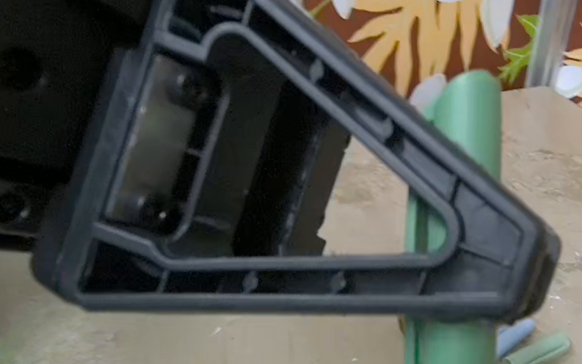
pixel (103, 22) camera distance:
10 cm
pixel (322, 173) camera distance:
12 cm
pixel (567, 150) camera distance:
56 cm
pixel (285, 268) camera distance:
9 cm
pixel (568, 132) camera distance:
60 cm
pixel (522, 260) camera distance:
7 cm
